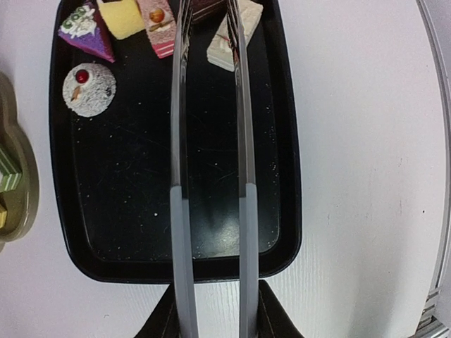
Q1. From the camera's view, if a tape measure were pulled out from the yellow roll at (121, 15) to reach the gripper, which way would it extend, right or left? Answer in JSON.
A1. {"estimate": "right"}

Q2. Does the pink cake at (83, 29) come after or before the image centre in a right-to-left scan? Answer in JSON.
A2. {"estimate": "after"}

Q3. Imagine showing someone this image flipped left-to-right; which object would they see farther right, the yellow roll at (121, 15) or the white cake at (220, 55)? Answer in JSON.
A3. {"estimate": "the yellow roll"}

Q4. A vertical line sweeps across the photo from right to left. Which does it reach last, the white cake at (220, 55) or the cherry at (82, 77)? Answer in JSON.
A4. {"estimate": "the cherry"}

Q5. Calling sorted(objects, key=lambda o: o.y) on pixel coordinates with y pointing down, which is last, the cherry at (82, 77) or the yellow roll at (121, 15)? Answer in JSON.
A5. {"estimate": "the cherry"}

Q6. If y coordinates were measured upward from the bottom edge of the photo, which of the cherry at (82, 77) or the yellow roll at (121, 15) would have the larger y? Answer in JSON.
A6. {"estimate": "the yellow roll"}

